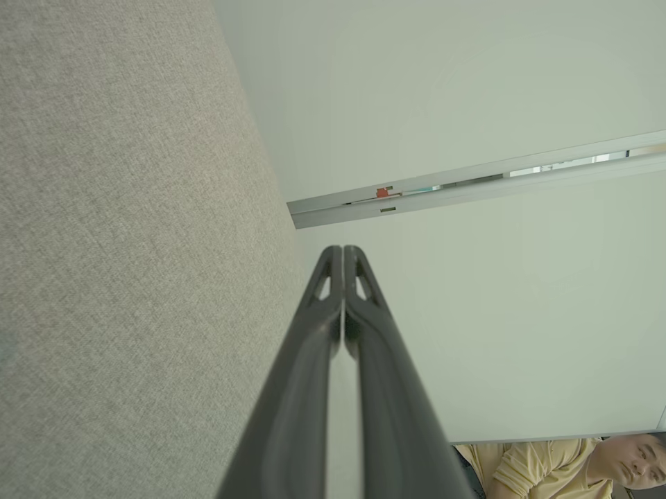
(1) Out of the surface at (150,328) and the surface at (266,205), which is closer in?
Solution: The surface at (150,328) sits closer.
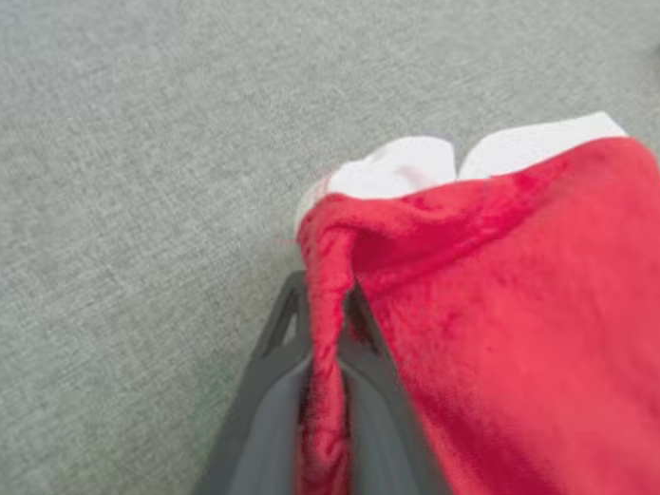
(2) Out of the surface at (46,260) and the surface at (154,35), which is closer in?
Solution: The surface at (46,260) sits closer.
